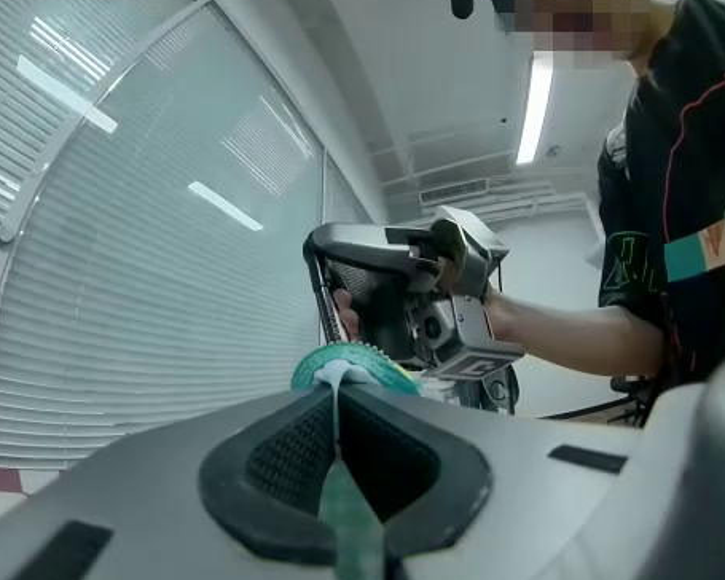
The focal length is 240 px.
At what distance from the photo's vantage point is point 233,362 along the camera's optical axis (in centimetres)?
63.5

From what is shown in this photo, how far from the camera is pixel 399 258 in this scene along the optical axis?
185 millimetres

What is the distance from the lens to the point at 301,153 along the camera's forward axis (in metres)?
1.126

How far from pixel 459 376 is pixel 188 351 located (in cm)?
59.5

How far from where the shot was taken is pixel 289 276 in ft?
3.091

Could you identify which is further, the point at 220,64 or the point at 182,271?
the point at 220,64

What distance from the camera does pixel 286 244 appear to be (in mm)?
936

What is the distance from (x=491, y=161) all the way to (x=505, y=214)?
2.345ft

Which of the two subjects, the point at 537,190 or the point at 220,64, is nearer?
the point at 220,64

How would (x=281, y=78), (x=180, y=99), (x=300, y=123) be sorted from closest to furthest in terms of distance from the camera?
(x=180, y=99), (x=281, y=78), (x=300, y=123)

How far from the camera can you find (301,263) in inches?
40.77

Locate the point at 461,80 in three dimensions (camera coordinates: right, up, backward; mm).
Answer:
(1020, 1957, -1754)

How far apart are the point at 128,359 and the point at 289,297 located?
2.003ft

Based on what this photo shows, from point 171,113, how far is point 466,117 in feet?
9.122

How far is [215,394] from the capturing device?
0.561 meters

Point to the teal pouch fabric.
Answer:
[348, 493]

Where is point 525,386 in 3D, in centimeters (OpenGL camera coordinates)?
(203.9, -123.2, -272.0)

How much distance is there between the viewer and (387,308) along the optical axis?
209 millimetres
